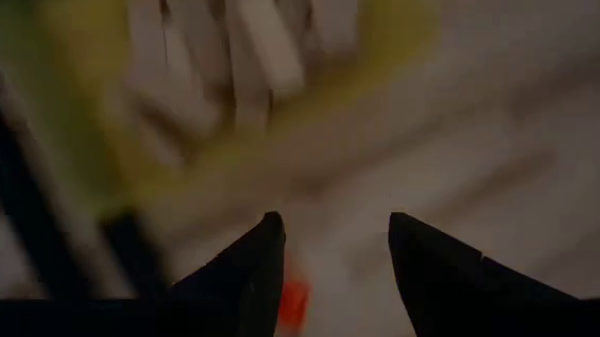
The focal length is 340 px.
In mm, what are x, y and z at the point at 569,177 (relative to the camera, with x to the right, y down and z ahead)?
(229, 8, 281)

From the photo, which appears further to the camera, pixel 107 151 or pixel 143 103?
pixel 107 151

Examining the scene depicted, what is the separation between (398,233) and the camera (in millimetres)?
97

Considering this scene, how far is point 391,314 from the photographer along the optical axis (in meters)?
0.272

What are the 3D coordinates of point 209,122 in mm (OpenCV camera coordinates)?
(-64, -33, 245)

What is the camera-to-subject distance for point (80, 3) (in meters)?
0.270

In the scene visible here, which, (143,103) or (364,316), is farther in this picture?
(364,316)

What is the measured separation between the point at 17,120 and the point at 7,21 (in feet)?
0.225

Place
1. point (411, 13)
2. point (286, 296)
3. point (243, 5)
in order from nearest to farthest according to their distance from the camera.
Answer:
point (243, 5), point (286, 296), point (411, 13)

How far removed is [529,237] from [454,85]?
14.3 cm

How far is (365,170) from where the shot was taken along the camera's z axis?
0.277 meters

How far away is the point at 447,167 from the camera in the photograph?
0.279 metres

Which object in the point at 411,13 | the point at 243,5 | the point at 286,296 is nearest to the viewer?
the point at 243,5

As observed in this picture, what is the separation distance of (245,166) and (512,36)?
0.825 ft

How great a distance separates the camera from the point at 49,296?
0.249 m

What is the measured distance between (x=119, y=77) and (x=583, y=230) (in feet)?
1.325

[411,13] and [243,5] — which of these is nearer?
[243,5]

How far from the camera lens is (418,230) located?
90 millimetres

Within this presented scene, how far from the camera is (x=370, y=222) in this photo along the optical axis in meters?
0.275

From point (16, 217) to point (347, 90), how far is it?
0.265 m

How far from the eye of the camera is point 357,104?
0.279m

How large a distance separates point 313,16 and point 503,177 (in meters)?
0.202

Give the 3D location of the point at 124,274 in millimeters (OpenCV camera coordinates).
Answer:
(-131, 79, 255)
